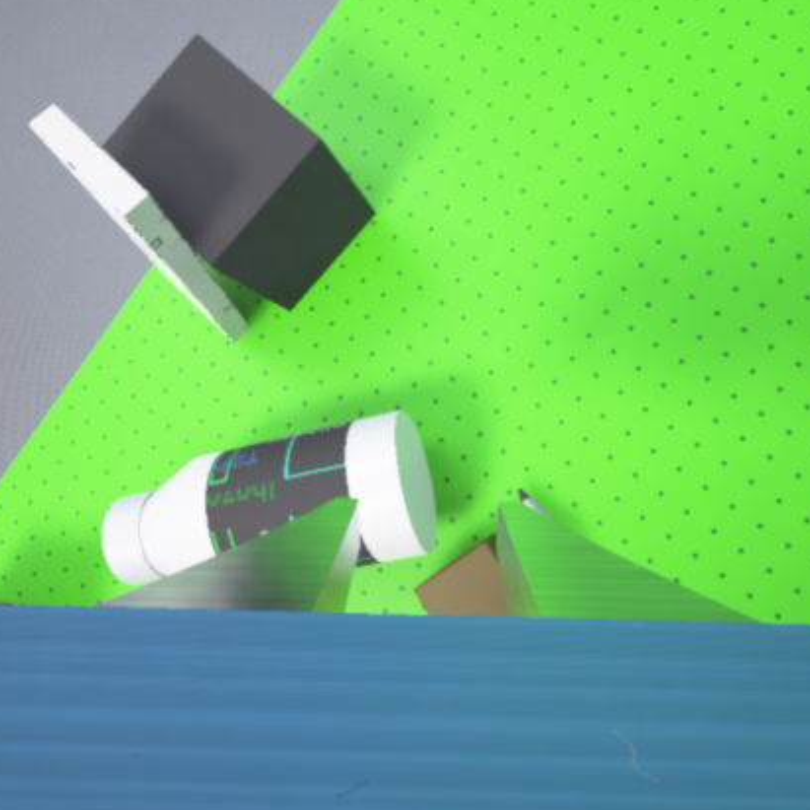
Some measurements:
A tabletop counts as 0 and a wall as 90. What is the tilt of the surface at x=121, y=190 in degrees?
14°
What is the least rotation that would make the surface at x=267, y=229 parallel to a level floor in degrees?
90°
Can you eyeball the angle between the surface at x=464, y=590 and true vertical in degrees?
90°
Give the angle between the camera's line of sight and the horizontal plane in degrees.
75°
